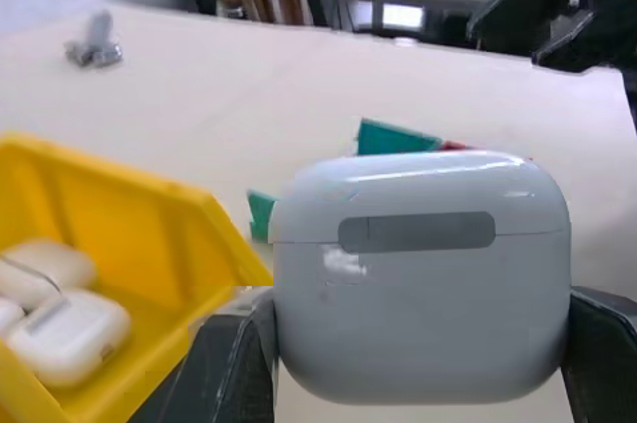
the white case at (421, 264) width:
2 in
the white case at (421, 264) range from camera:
3 in
